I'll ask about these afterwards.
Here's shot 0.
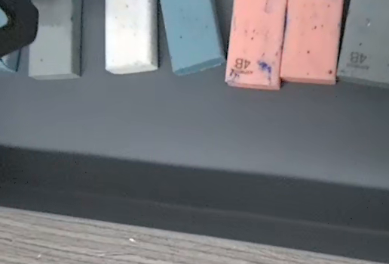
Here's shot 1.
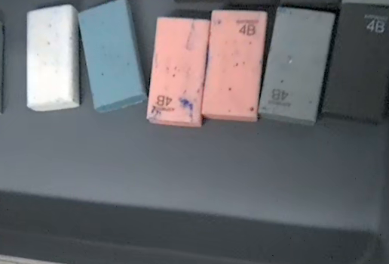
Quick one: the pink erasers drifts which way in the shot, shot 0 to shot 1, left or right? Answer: left
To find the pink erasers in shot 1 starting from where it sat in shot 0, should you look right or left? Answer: left
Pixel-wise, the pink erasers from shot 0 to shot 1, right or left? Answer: left
